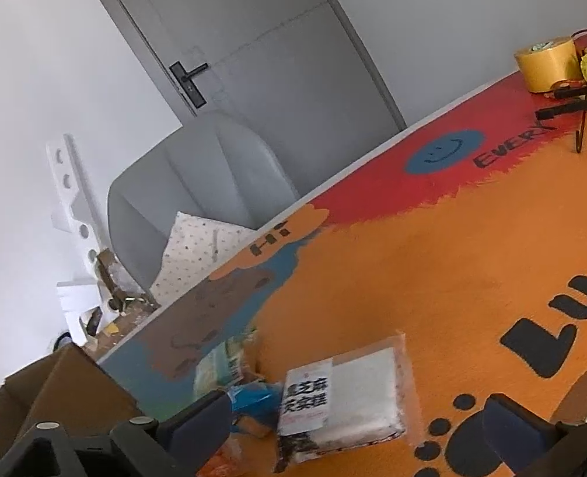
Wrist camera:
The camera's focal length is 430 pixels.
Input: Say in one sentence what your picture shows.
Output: Several small packets lie on a brightly painted orange, red and blue tabletop, with a grey chair and a door behind it.
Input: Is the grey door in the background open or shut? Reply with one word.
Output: Shut
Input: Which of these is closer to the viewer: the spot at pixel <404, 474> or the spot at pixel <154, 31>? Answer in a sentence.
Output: Looking at the spot at pixel <404, 474> and the spot at pixel <154, 31>, what sits nearer the lens is the spot at pixel <404, 474>.
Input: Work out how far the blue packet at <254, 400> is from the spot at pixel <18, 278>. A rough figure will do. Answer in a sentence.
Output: Between the blue packet at <254, 400> and the spot at pixel <18, 278>, the distance is 2.1 m.
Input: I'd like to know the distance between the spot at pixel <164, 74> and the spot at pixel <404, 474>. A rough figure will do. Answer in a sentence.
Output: A straight line from the spot at pixel <164, 74> to the spot at pixel <404, 474> would be 1.9 m long.
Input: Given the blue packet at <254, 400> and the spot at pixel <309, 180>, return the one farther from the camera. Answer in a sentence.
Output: Of the two, the blue packet at <254, 400> and the spot at pixel <309, 180>, the farther is the spot at pixel <309, 180>.
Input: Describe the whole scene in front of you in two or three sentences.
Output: A tabletop painted in orange, red and blue, with black markings and a smiley face, fills much of the view. A few small packets are grouped near your gripper, and a roll of yellowish tape sits at the far right. Beyond the table are a grey chair, a pale wall and a grey door, and part of a cardboard box shows at the lower left.
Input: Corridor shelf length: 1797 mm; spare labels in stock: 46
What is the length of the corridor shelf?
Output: The corridor shelf is 1797 mm long.
